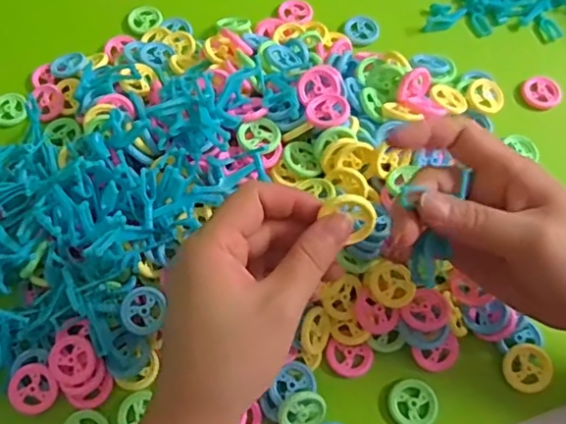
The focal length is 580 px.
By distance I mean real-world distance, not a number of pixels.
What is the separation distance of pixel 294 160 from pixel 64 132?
180 millimetres

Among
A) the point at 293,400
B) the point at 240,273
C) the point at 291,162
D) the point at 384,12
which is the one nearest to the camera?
the point at 240,273

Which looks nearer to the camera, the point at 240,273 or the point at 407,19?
the point at 240,273

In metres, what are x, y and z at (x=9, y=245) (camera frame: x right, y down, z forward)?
(-0.178, 0.022, 0.367)

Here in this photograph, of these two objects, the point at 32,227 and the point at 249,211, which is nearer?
the point at 249,211

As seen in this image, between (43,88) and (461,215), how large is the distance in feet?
1.083

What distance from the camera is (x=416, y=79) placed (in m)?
0.421

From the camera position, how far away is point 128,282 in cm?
37.7

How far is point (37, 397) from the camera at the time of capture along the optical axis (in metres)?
0.357

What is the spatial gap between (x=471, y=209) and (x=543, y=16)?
0.932 feet

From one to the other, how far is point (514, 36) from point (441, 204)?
0.878ft

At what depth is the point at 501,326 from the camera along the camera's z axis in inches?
14.85

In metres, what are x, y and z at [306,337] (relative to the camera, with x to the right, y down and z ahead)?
(0.014, 0.078, 0.364)

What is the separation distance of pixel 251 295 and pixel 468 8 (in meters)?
0.357

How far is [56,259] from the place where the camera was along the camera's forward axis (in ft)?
1.200

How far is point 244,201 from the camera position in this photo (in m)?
0.291

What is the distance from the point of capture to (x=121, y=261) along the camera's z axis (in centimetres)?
35.4

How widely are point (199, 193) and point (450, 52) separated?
25.7 cm

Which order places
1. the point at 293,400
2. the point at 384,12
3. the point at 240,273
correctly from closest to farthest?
the point at 240,273 → the point at 293,400 → the point at 384,12

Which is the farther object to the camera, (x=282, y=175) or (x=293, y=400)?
(x=282, y=175)

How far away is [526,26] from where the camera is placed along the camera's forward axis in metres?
0.493

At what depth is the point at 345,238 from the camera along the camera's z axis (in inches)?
11.60

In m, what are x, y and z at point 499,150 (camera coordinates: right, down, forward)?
(0.114, -0.033, 0.310)
